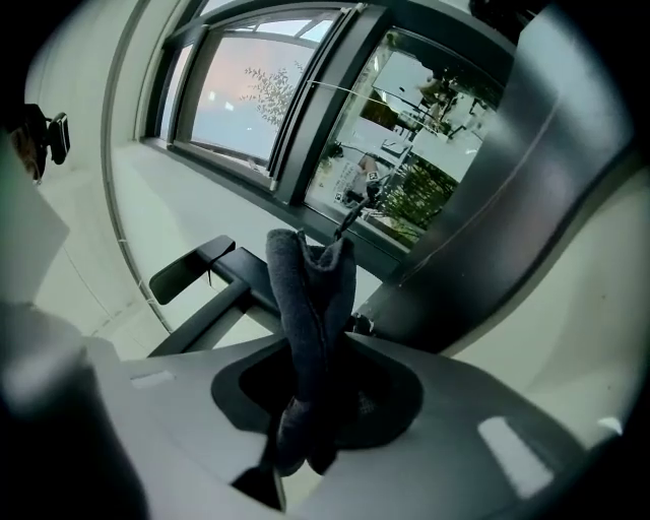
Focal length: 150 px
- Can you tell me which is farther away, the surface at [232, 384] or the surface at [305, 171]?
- the surface at [305, 171]
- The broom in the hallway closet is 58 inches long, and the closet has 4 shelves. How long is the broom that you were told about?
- The broom is 58 inches long.
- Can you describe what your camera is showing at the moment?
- I see a tilted, wide-angle view of a room with pale walls and a dark-framed window, with greenery visible through it. A dark, soft-looking item hangs down in the middle of the view, with black, curved furniture-like parts around it. The corners of the picture are dark.
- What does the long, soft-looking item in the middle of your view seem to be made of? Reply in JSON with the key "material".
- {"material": "fabric"}
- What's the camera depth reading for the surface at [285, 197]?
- approximately 48.0 centimeters
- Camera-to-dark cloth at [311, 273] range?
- approximately 9.0 centimeters
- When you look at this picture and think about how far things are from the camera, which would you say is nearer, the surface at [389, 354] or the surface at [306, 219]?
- the surface at [389, 354]
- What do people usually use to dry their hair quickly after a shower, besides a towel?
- A hair dryer
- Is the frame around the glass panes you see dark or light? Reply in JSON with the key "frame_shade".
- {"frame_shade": "dark"}
